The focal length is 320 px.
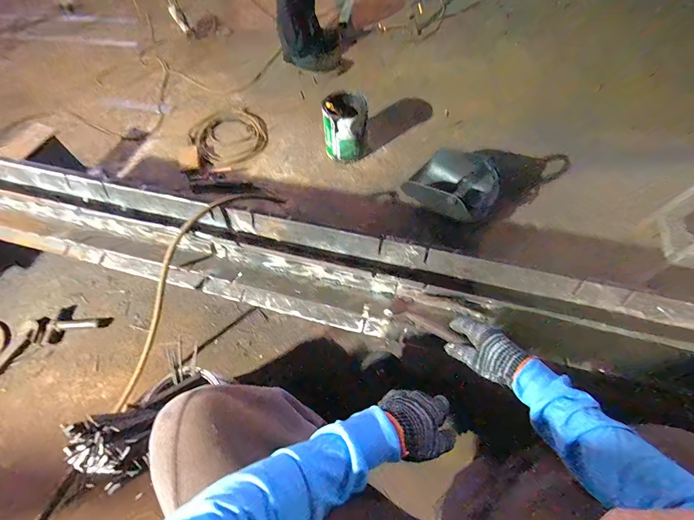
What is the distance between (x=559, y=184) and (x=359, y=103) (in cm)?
77.1

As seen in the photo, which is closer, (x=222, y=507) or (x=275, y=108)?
(x=222, y=507)

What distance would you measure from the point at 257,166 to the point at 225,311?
1.959ft

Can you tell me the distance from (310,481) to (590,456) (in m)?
0.336

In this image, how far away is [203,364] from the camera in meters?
0.865

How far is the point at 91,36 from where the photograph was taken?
180.7 centimetres

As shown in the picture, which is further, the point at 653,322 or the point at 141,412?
the point at 653,322

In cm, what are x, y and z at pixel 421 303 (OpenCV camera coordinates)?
(15.8, 9.3, 67.1)

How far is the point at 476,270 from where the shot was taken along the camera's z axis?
0.653 meters

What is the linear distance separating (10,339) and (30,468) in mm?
368

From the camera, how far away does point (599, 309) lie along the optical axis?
622mm

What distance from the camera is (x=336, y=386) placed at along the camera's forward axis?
0.874m

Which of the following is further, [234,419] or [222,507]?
[234,419]

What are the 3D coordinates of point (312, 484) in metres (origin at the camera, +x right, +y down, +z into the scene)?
(-0.035, 0.227, 0.321)

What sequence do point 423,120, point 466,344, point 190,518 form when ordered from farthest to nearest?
point 423,120, point 466,344, point 190,518

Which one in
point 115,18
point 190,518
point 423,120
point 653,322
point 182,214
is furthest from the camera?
point 115,18

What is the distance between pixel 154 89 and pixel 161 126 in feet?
1.161

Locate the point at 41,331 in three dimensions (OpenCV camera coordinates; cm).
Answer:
(-87.5, 20.6, 90.8)

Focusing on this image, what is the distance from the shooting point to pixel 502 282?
2.125 ft

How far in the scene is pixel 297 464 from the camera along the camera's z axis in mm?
331

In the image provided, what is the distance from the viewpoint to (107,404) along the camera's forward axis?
820mm

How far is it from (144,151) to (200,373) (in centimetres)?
109.3

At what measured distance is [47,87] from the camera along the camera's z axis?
164.6 cm
